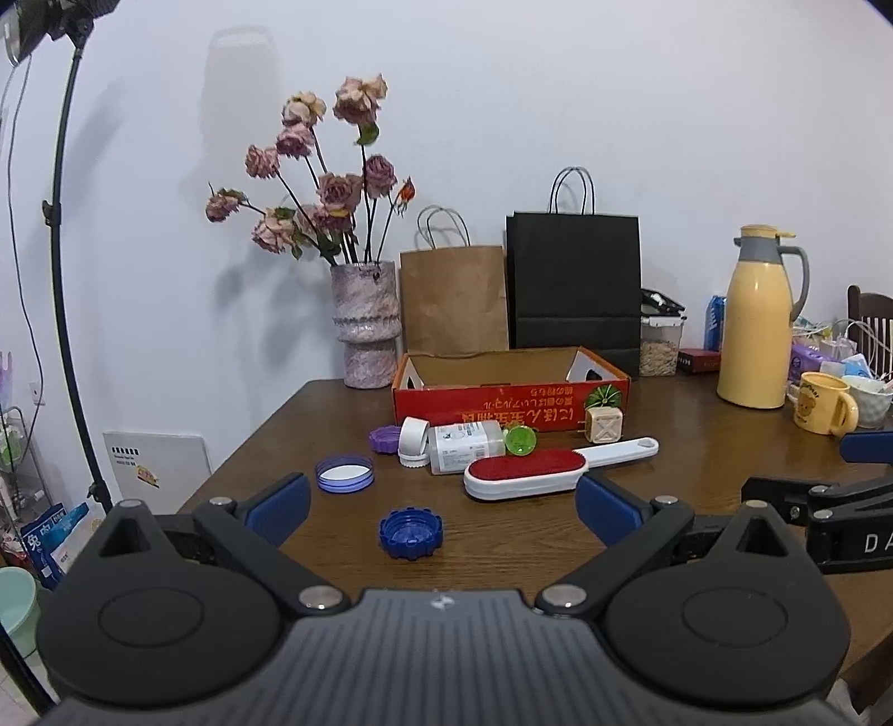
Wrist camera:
[request] To widen the gap between the beige cube at (603,426) and the pale purple lid at (345,473) by nudging only the pale purple lid at (345,473), which side of the pale purple lid at (345,473) do you touch, left or right, in the camera's view?
[reply] right
[request] Were the beige cube at (603,426) exchanged with an item placed at the very middle of the picture, in which direction, right or left, would the beige cube at (603,426) be carried?
[reply] left
[request] In a copy of this image mirrored top-to-bottom, is the yellow thermos at (759,319) to the right or left of the red-and-white lint brush at (550,467)?
[reply] right
